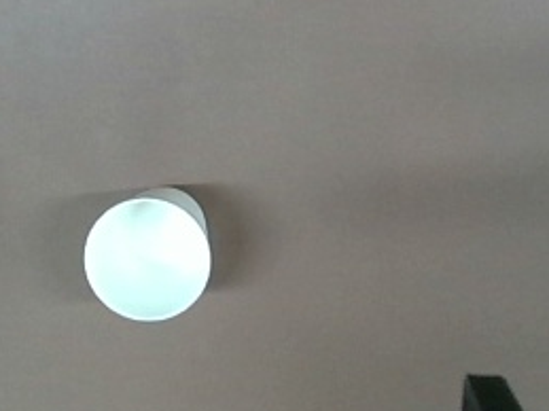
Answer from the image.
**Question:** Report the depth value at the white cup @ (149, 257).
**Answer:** 50.0 centimeters

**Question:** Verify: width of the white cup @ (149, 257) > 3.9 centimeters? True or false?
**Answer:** true

